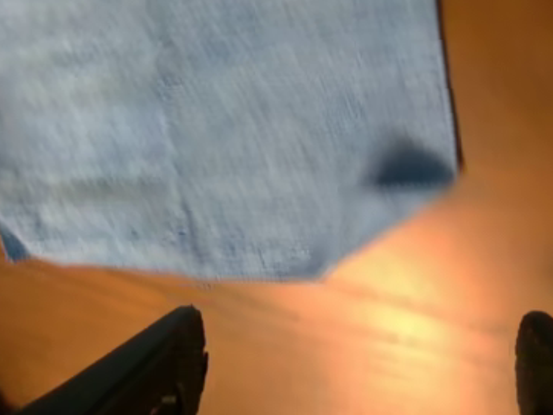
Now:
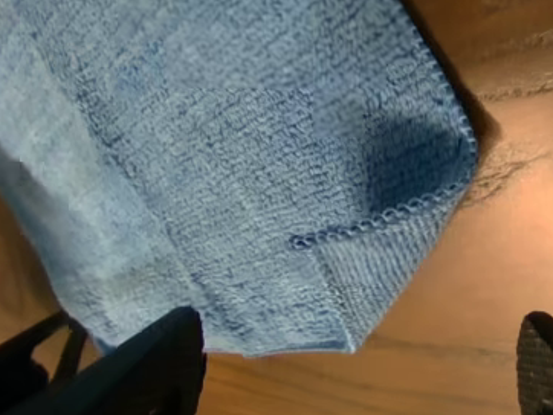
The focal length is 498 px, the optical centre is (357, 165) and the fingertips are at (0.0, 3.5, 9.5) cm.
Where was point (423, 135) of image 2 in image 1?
[429, 162]
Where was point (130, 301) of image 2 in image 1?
[93, 210]
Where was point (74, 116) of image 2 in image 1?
[142, 52]
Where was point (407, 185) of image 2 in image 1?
[403, 183]
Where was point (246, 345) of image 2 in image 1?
[200, 270]
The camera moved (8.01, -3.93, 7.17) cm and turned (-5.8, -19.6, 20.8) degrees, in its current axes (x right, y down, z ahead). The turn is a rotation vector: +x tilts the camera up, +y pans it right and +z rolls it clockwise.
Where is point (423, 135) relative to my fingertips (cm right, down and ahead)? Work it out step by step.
In image 1: (429, 162)
Lens distortion: small
Without the rotation = (429, 162) rotated by (5.8, 19.6, -20.8) degrees = (601, 47)
Disparity in x = 601 − 423 = 178 px
Pixels from centre = 601 − 357 = 244 px
Depth = (focal length × move right − pixels from centre × move ahead) / disparity = (498 × 8.01 − 244 × 7.17) / 178 = (3988.98 − 1749.48) / 178 = 2239.5 / 178 = 12.6 cm
Right of the camera = (x − centre x) × depth / focal length = (423 − 357) × 12.6 / 498 = 1.7 cm
Down from the camera = (y − centre y) × depth / focal length = (135 − 165) × 12.6 / 498 = -0.8 cm
Offset = (right, down, depth) − fingertips = (1.7, -0.8, 12.6) − (0.0, 3.5, 9.5) = (1.7, -4.3, 3.1) cm
Between the fingers? no
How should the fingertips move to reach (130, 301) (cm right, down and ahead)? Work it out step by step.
In image 1: (93, 210)
Lens distortion: small
Without the rotation = (93, 210) rotated by (5.8, 19.6, -20.8) degrees = (302, 210)
Disparity in x = 302 − 130 = 172 px
Pixels from centre = 302 − 357 = -55 px
Depth = (focal length × move right − pixels from centre × move ahead) / disparity = (498 × 8.01 − (-55) × 7.17) / 172 = (3988.98 − (-394.35)) / 172 = 4383.33 / 172 = 25.5 cm
Right of the camera = (x − centre x) × depth / focal length = (130 − 357) × 25.5 / 498 = -11.6 cm
Down from the camera = (y − centre y) × depth / focal length = (301 − 165) × 25.5 / 498 = 7.0 cm
Offset = (right, down, depth) − fingertips = (-11.6, 7.0, 25.5) − (0.0, 3.5, 9.5) = (-11.6, 3.5, 16.0) cm
Between the fingers? no
